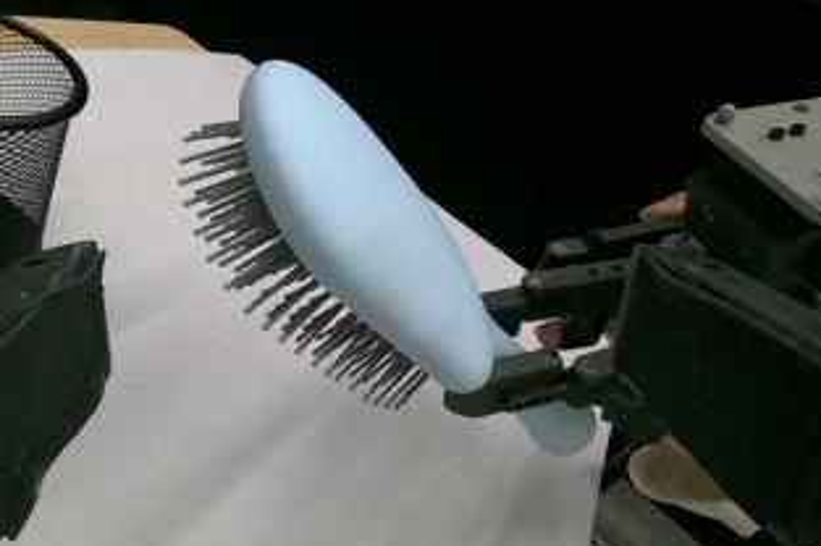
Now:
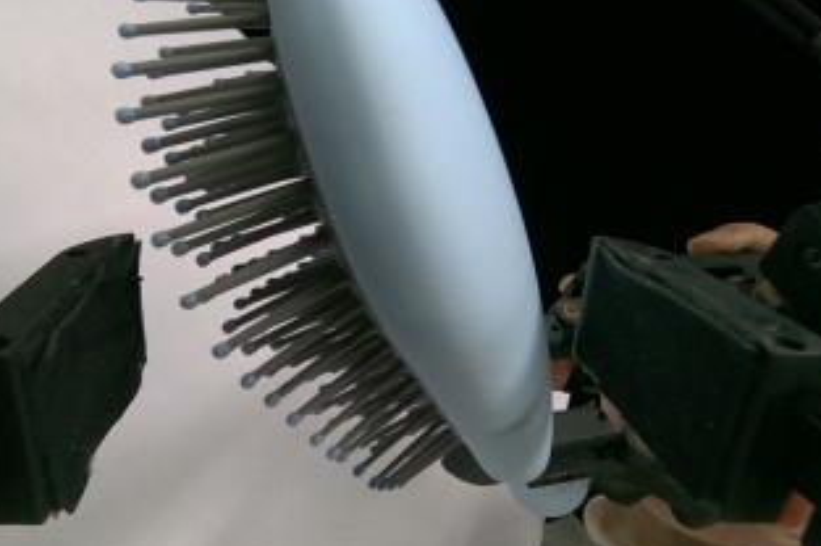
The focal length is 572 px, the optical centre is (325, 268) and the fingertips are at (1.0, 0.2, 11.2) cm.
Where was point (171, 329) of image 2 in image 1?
[240, 334]
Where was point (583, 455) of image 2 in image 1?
[544, 384]
